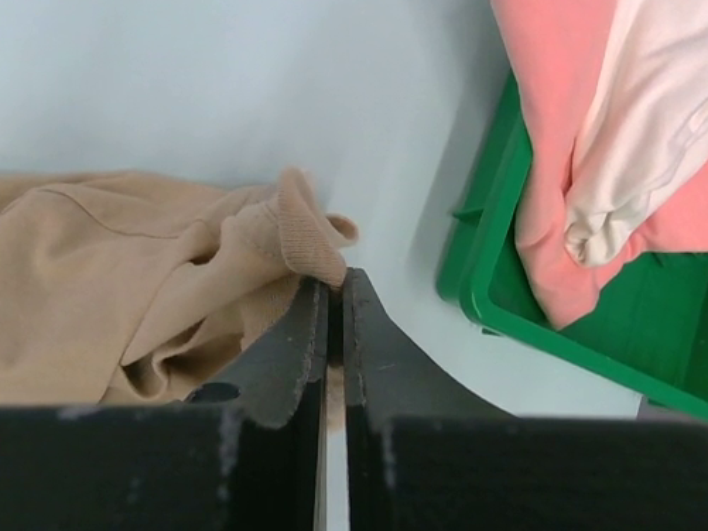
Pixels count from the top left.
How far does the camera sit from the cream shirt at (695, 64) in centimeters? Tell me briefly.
It's about 30 centimeters away.

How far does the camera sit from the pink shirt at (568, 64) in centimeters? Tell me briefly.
It's about 30 centimeters away.

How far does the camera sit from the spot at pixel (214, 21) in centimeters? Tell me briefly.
It's about 30 centimeters away.

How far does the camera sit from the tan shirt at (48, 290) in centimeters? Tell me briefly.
It's about 24 centimeters away.

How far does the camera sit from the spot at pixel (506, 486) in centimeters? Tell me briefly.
It's about 4 centimeters away.

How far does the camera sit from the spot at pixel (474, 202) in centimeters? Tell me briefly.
It's about 34 centimeters away.

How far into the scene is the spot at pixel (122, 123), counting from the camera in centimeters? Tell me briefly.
I'd say 28 centimeters.

